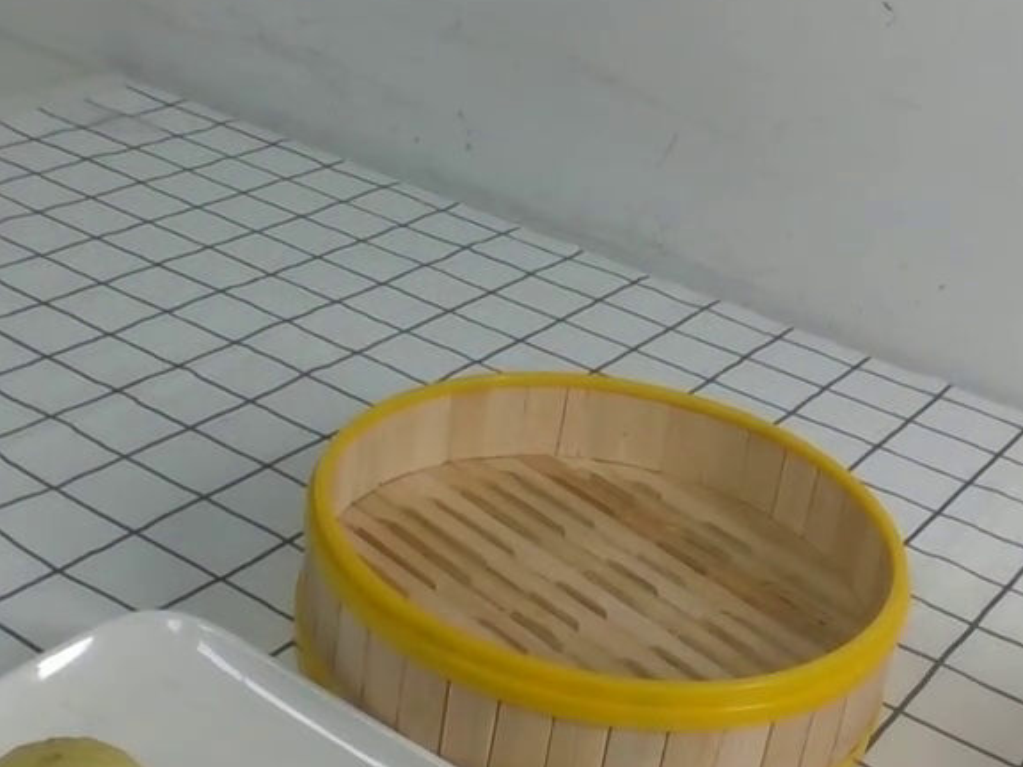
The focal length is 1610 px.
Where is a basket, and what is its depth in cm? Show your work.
Pixel: (608, 592)
Edge pixels: (323, 454), (871, 728)
Span in the image = sqrt((871 - 323)^2 + (728 - 454)^2) = 613 px
True span: about 22.3 cm
Distance = focal length * true span / span in the image = 1610 * 22.3 / 613 = 58.6 cm
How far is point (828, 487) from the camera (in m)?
0.644
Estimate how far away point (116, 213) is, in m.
0.989
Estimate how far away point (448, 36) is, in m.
1.018
